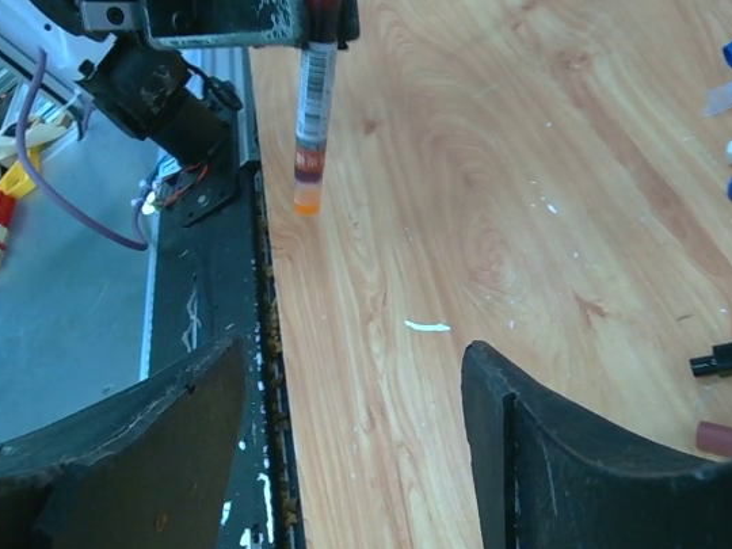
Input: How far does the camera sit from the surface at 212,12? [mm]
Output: 189 millimeters.
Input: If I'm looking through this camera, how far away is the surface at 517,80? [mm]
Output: 428 millimeters.
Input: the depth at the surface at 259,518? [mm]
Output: 365 millimeters.
